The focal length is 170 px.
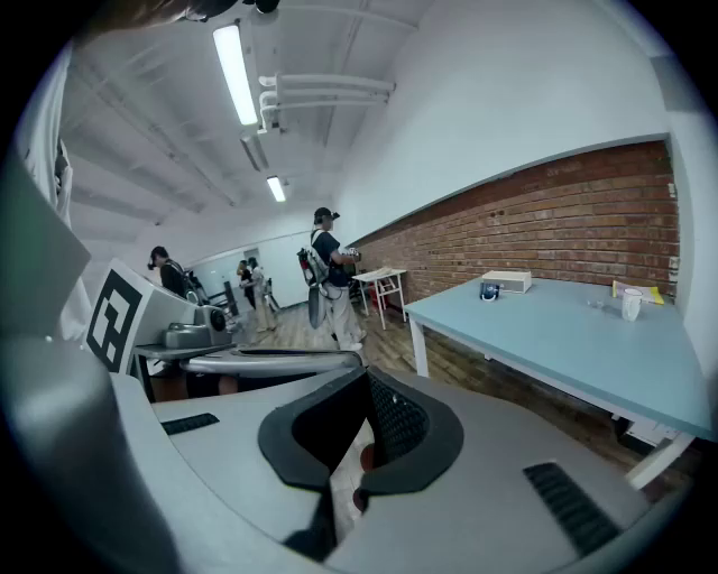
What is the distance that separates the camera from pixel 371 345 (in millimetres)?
1963

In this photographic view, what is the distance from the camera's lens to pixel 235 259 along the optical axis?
4.086 m

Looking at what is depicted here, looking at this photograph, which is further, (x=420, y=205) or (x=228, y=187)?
(x=228, y=187)

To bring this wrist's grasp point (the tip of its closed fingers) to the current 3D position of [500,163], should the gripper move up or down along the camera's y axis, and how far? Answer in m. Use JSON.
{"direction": "up", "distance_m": 0.746}

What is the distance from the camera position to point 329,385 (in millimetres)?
81

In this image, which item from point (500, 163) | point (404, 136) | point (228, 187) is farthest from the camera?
point (228, 187)

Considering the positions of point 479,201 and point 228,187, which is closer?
point 479,201

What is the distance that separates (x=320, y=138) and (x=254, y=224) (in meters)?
3.137

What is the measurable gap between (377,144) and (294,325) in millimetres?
3302

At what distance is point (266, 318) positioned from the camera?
314.7 centimetres

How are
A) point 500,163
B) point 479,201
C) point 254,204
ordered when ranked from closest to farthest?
point 500,163 → point 479,201 → point 254,204

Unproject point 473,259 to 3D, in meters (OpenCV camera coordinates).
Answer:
(0.879, -0.197, 1.233)

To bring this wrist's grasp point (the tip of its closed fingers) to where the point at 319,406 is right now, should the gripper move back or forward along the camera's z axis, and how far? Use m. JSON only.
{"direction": "back", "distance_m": 0.040}

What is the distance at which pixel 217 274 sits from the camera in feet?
12.964

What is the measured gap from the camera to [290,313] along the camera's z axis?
13.073 ft

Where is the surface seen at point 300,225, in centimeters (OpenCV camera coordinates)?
(-186.0, -165.4, 452.4)

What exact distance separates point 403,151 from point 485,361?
2.105 meters

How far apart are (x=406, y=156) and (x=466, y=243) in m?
1.026

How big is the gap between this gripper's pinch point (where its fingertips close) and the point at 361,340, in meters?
2.162

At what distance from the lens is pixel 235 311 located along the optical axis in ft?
13.596

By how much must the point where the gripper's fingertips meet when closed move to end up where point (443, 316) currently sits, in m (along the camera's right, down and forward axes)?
(0.345, 0.090, 0.582)

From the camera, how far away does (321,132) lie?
207.2cm

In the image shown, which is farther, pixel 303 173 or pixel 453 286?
pixel 303 173

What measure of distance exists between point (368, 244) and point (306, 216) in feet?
7.964

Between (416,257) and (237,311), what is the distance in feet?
16.296

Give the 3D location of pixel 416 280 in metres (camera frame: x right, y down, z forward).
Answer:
(0.652, -0.037, 2.099)

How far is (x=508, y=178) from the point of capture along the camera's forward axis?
2.546ft
